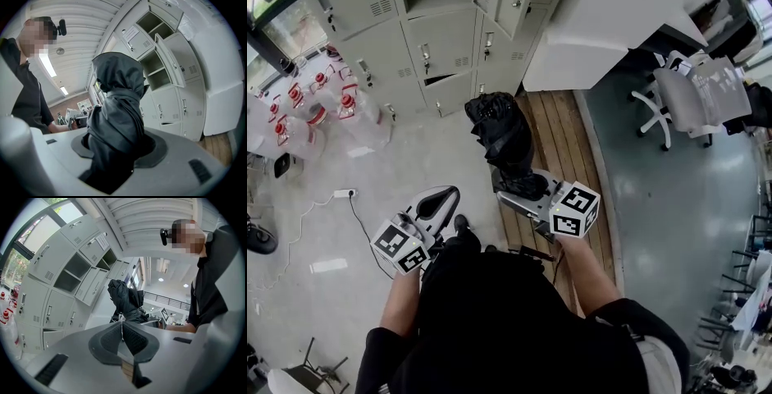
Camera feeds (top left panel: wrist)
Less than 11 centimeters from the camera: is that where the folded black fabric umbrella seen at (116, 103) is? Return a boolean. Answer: True
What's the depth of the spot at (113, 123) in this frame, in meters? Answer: 0.075 meters
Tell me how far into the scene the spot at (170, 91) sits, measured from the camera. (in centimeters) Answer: 52.5 centimeters
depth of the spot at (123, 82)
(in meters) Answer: 0.096 meters
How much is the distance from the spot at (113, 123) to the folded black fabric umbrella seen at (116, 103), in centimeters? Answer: 2.9 centimeters
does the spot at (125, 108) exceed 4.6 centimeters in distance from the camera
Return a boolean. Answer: True
